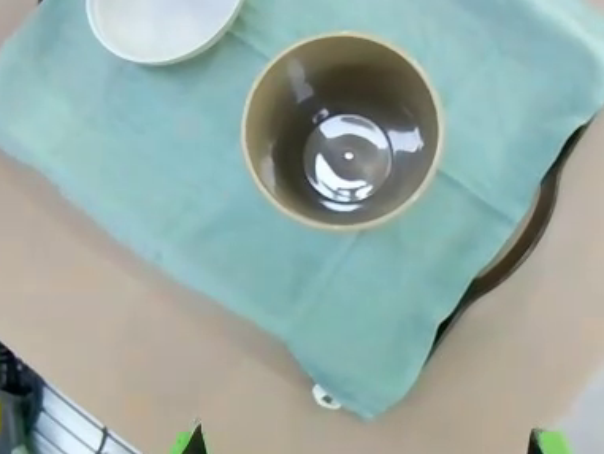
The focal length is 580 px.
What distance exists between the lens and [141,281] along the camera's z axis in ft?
1.391

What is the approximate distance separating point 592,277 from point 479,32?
199 millimetres

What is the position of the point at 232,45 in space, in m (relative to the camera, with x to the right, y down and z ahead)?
(-0.052, -0.131, 0.401)

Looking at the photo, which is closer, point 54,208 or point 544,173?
point 544,173

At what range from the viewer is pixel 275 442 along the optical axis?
0.420 metres

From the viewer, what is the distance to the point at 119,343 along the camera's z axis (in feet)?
1.405

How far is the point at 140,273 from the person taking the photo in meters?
0.424

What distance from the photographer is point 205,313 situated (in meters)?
0.420

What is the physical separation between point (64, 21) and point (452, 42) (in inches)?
11.63

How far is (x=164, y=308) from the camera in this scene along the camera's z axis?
1.389 ft

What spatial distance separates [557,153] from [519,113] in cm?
3.9

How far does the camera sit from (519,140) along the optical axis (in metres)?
0.379

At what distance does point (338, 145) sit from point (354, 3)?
0.346 ft

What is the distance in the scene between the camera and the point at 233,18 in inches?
14.66

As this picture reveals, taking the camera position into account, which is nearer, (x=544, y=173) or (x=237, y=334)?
(x=544, y=173)

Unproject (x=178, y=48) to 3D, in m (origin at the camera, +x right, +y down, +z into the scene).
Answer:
(-0.089, -0.127, 0.390)

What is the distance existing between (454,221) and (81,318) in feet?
0.964

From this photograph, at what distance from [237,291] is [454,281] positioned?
0.152m

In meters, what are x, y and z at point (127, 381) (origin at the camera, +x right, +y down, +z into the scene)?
(-0.140, 0.119, 0.429)

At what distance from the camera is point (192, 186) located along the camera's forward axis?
408 mm

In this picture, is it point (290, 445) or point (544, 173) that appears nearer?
point (544, 173)
